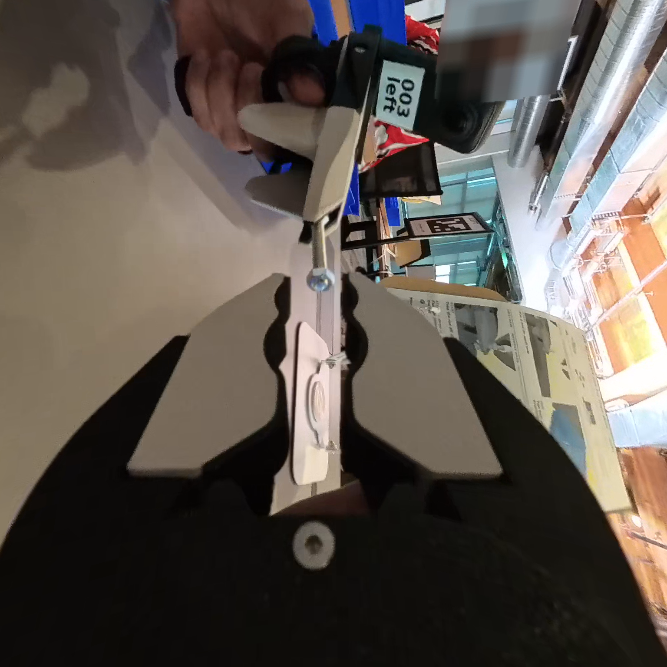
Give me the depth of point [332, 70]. About 164 mm from the camera.
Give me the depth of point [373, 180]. About 1684 mm from the camera.
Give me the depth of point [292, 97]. About 172 mm from the camera.
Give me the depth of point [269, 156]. About 207 mm from the camera.
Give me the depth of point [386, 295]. About 112 mm from the camera.
